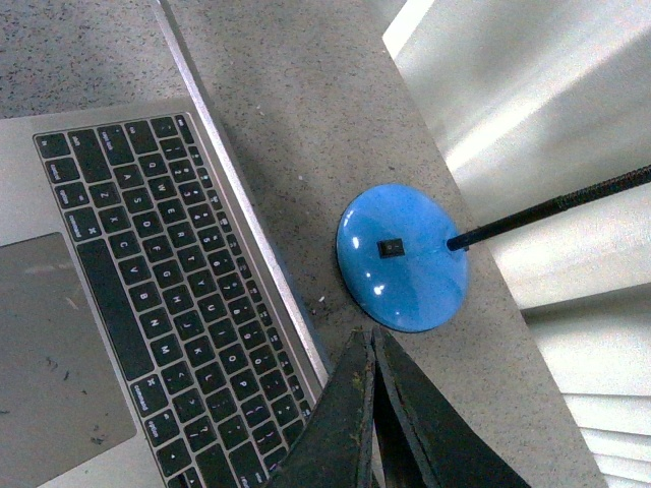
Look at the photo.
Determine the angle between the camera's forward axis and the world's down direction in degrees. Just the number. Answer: 32
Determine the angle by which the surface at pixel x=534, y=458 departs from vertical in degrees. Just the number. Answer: 90
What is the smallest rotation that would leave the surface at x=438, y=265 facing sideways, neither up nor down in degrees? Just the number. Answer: 80
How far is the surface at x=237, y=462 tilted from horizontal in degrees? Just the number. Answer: 1
